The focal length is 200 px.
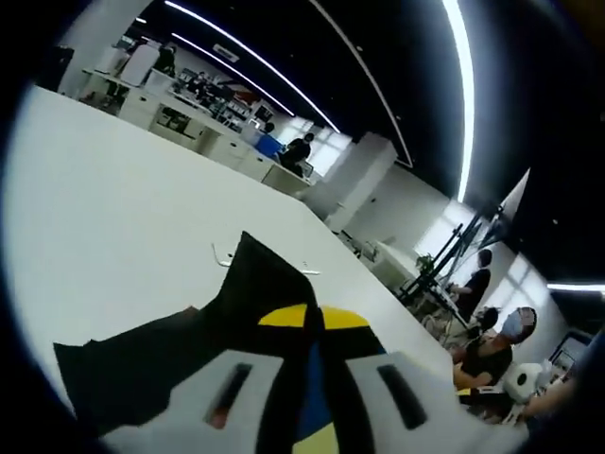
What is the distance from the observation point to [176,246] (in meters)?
0.259

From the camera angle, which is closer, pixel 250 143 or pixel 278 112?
pixel 250 143

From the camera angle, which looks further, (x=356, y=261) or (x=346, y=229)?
(x=346, y=229)

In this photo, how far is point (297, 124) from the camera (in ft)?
19.178

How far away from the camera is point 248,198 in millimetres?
654

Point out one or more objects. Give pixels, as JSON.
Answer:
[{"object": "table", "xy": [113, 208]}]

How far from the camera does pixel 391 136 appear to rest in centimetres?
399.7

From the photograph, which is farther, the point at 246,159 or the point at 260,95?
the point at 260,95

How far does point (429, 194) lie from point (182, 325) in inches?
205.26

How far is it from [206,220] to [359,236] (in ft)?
15.933

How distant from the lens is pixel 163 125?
3032 mm

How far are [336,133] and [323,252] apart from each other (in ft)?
18.591

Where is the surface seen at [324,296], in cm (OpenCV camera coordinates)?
(3.1, 16.6, 42.9)

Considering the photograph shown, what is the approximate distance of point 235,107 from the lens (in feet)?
16.221

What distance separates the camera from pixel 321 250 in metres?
0.686

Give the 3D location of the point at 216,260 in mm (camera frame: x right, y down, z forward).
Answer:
(-160, 63, 303)

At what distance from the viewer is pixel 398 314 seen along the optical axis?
0.605 metres

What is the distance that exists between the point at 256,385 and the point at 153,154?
0.631 metres
